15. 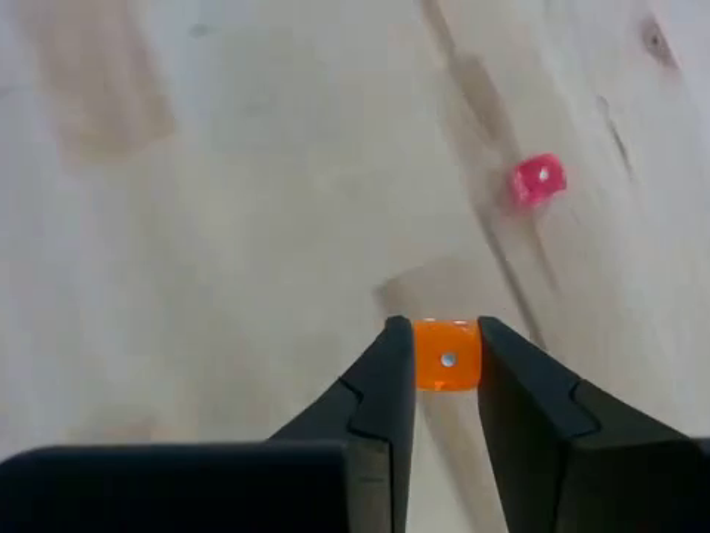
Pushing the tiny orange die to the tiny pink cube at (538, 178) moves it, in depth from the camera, farther
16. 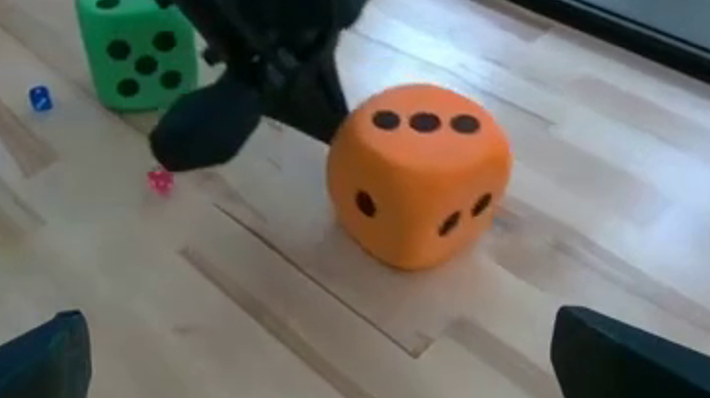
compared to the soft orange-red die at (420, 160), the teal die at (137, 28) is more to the left in this shot.
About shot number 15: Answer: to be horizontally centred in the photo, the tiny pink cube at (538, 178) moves left.
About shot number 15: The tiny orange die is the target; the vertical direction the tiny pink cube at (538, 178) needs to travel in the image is down.
